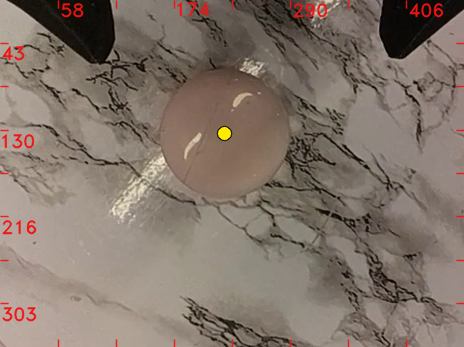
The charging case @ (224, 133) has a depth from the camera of 12.5 cm.
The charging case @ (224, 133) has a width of 4.9 cm.
